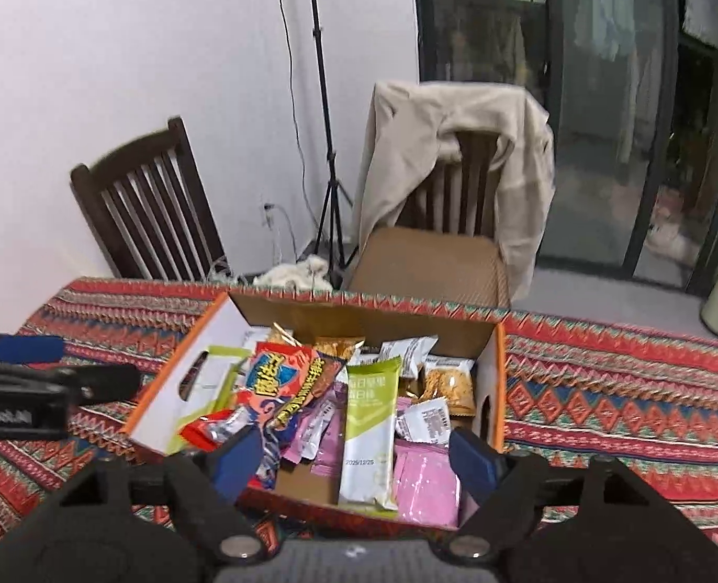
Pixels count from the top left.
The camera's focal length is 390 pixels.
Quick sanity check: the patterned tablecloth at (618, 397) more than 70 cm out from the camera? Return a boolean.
False

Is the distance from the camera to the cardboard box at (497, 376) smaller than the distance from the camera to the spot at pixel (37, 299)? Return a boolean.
True

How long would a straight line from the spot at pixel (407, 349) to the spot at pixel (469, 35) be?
170.7 cm.

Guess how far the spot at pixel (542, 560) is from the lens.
4.4 cm.

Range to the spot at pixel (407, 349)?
39.3 cm.

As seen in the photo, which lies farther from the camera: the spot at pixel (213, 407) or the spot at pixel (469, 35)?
The spot at pixel (469, 35).

